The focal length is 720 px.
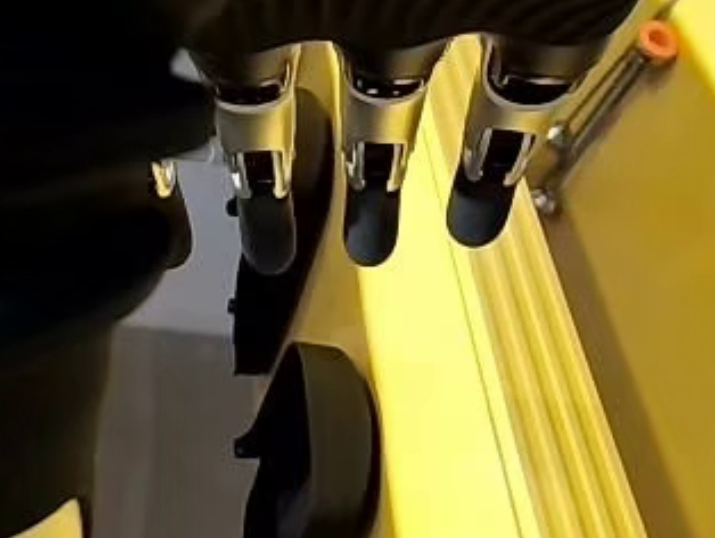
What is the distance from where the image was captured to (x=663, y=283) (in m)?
0.636

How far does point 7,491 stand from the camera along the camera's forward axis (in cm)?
5.8

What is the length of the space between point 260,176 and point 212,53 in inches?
1.71

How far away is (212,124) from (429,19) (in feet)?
0.119

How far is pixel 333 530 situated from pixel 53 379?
0.272m

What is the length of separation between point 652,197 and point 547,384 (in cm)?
49.3

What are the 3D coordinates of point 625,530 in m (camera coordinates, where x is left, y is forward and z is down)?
(-0.080, 0.208, 0.077)

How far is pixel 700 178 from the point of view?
2.062ft

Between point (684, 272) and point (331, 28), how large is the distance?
596 millimetres

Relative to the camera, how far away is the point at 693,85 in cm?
66.3

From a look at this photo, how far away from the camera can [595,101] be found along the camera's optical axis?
77.3 centimetres

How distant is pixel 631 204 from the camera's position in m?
0.699

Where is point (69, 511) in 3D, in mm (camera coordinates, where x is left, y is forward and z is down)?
(27, 64, 23)

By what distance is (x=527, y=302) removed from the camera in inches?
10.12

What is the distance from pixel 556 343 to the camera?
24.9 cm

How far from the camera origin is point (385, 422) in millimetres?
324

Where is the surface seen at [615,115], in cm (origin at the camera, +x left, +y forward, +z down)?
(-25.4, 75.2, -14.7)
